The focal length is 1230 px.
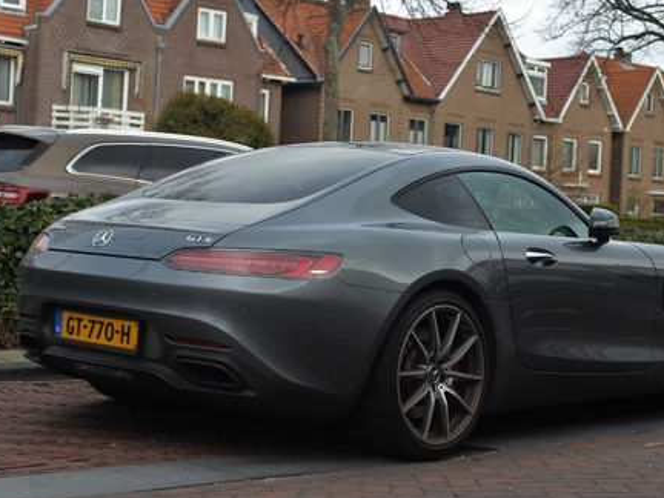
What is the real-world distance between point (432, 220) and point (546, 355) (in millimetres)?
924

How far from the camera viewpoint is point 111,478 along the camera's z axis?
16.1ft

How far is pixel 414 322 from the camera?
17.6ft

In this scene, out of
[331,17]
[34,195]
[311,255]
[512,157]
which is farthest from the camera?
[512,157]

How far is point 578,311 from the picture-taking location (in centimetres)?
623

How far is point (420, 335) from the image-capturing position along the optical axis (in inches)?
216

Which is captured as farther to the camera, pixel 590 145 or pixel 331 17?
pixel 590 145

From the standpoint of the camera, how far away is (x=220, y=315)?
500cm

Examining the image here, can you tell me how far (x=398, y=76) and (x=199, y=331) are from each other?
45.1m

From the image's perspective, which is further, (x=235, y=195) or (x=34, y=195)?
(x=34, y=195)

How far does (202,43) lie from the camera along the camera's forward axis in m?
42.5

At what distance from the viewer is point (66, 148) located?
1105 centimetres

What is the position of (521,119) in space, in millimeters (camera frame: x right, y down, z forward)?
(8629, -5905, 55751)

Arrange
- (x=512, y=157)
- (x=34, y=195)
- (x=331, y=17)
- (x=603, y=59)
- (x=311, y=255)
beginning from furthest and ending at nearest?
(x=512, y=157)
(x=603, y=59)
(x=331, y=17)
(x=34, y=195)
(x=311, y=255)

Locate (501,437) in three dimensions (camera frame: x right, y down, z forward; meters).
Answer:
(0.87, 0.97, 6.34)

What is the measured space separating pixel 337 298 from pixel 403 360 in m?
0.51

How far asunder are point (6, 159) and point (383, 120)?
38.8 metres

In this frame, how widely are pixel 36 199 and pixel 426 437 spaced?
5979 mm

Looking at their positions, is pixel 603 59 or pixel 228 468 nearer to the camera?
pixel 228 468

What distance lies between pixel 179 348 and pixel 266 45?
1666 inches

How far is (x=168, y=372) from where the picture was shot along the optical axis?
5.15 metres

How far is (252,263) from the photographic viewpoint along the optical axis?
16.6ft

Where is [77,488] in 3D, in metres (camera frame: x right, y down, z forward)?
(-0.97, 0.91, 4.73)
